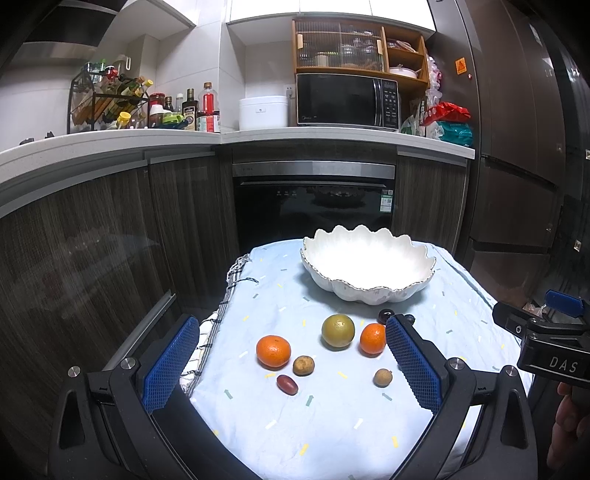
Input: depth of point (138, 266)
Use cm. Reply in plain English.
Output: In camera coordinates, point (138, 266) has a depth of 38.7cm.
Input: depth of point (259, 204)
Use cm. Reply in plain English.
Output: In camera coordinates, point (259, 204) has a depth of 80.0cm.
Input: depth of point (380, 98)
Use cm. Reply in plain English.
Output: In camera coordinates, point (380, 98) has a depth of 72.8cm.
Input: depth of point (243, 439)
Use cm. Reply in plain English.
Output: In camera coordinates, point (243, 439) has a depth of 17.0cm.
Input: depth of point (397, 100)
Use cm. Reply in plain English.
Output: In camera coordinates, point (397, 100) has a depth of 72.1cm.
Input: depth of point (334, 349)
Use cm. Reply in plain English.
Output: In camera coordinates, point (334, 349) has a depth of 29.2cm.
